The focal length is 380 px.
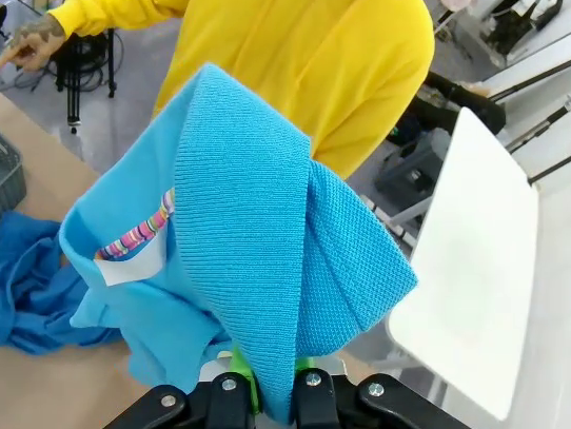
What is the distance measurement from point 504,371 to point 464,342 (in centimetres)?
23.1

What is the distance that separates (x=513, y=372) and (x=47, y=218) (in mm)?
1398

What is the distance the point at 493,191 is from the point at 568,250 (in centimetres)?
87.5

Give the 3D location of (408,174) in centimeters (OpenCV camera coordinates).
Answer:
(73.7, -24.7, 222.8)

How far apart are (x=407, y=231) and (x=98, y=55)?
2.113m

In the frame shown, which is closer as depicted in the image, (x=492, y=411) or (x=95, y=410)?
(x=95, y=410)

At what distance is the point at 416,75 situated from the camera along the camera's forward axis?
20.95 inches

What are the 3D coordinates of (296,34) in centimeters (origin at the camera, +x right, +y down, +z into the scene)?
(1.5, -26.7, 52.6)

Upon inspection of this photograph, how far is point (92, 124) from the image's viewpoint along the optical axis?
5.653ft

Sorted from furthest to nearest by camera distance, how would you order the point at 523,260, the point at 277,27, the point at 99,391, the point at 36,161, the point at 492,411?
the point at 523,260 > the point at 492,411 > the point at 36,161 > the point at 99,391 > the point at 277,27

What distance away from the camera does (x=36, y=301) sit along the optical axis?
1.792 feet

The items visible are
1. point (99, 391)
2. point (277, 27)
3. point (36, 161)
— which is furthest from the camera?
point (36, 161)

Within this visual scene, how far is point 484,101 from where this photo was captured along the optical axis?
2601 millimetres

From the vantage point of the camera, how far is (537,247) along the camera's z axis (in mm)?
1994

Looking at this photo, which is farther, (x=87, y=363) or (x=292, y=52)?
(x=87, y=363)

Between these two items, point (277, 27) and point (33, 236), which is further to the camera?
point (33, 236)

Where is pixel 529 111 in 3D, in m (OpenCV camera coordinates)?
(2.084, -0.924, 2.756)

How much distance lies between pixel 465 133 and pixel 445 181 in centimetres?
36.7

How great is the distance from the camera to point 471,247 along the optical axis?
117.3 cm

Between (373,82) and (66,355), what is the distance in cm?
69.4

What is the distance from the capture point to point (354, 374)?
0.801m

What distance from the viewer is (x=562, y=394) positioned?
120.4 cm

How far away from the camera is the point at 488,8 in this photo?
14.390 feet
